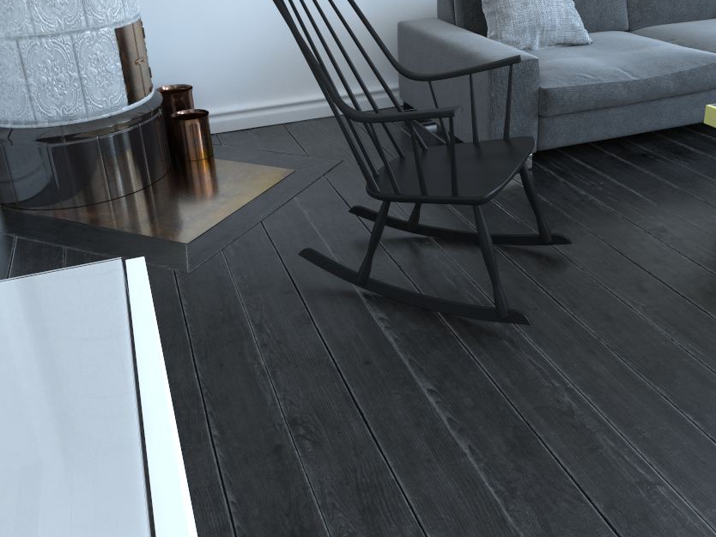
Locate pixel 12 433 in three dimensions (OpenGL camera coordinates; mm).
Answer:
(-4025, -1907, -9197)

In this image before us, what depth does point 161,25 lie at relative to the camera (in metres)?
3.49

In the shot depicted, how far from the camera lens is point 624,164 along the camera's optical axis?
123 inches

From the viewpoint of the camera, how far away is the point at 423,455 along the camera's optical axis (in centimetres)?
171

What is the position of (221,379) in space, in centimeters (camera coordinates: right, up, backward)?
(-35, -28, -200)

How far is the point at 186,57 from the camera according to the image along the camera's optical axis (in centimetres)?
359

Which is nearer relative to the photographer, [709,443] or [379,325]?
[709,443]

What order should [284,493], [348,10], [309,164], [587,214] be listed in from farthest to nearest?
1. [348,10]
2. [309,164]
3. [587,214]
4. [284,493]

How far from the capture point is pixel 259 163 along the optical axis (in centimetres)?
338

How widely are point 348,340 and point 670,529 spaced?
0.93 m

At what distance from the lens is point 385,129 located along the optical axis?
240 cm

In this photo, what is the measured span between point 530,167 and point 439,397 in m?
1.54

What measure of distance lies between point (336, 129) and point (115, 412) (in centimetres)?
689

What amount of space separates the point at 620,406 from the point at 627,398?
37mm

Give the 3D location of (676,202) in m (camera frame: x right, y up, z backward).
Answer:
(1.19, 0.25, -2.77)

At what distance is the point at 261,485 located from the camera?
1668 mm

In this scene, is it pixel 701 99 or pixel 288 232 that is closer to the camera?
pixel 288 232

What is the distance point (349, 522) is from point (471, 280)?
100cm

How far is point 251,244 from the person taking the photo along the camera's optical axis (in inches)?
105

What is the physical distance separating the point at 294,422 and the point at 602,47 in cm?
245

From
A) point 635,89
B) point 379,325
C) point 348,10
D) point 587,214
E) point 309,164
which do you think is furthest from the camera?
point 348,10

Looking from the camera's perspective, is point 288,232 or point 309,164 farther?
point 309,164

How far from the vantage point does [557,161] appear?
10.5 ft
